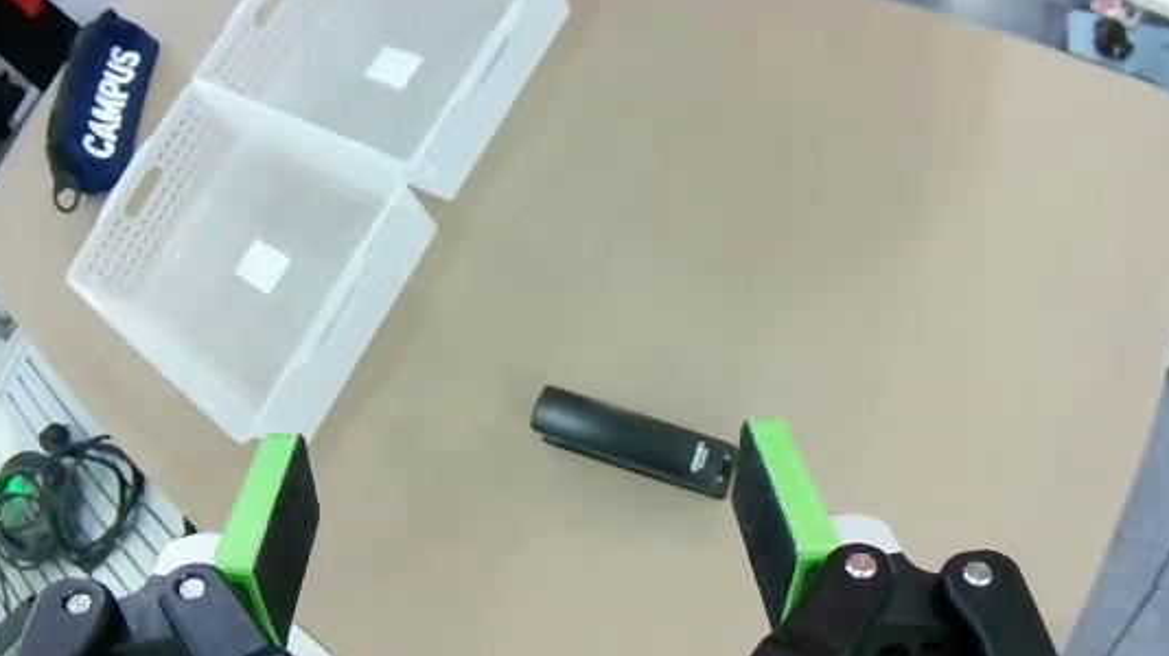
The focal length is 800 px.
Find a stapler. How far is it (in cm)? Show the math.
Position in the image: (635, 440)
Edge pixels: (625, 468), (642, 413)
Size in pixels = sqrt((642 - 625)^2 + (468 - 413)^2) = 58 px
Physical size: about 3.2 cm
Distance = focal length * physical size / size in pixels = 800 * 3.2 / 58 = 44.1 cm
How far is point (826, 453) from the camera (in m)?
0.421
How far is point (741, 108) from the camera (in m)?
0.540
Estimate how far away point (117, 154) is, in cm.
78.3
